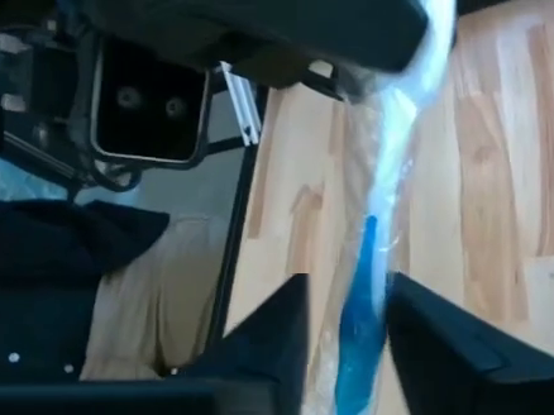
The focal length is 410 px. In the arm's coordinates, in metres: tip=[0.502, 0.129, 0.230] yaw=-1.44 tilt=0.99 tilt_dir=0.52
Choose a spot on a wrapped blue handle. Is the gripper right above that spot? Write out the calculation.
Wrapped blue handle: at (358, 330)
Going straight down, the gripper lands at: (496, 396)
Error right in the image ~ 0.004 m
Error up in the image ~ -0.013 m (as if seen from straight overhead; perspective puts the point's pixel above the landing spot)
Image right, in the arm's axes = (cos(yaw), sin(yaw)) = (cos(-1.44), sin(-1.44)) = (0.130, -0.991)
Image up, in the arm's axes = (-sin(yaw), cos(yaw)) = (0.991, 0.130)
Move = error right * image right + error up * image up = 0.004 * (0.130, -0.991) + (-0.013) * (0.991, 0.130) = (-0.012, -0.006) m
New position = tip + move = (0.502, 0.129) + (-0.012, -0.006) = (0.490, 0.123) m
Distance to move = sqrt((-0.012)**2 + (-0.006)**2) = 0.013 m
Lined up (within 0.02 m)? 0.013 < 0.02, so yes
